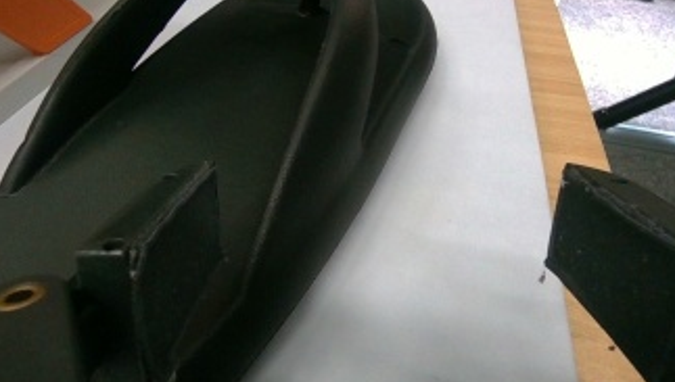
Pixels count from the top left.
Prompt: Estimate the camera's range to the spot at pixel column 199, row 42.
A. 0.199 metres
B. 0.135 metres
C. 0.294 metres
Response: A

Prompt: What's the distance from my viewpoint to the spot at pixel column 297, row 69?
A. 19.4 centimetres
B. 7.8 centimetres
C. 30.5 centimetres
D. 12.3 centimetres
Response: A

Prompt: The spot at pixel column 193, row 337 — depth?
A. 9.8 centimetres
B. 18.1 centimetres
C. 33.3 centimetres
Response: A

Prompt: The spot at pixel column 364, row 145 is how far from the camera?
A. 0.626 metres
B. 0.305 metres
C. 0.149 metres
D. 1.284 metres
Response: C

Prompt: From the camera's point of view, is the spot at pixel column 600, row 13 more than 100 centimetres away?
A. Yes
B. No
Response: A

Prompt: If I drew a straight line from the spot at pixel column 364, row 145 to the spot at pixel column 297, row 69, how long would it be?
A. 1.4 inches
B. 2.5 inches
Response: B

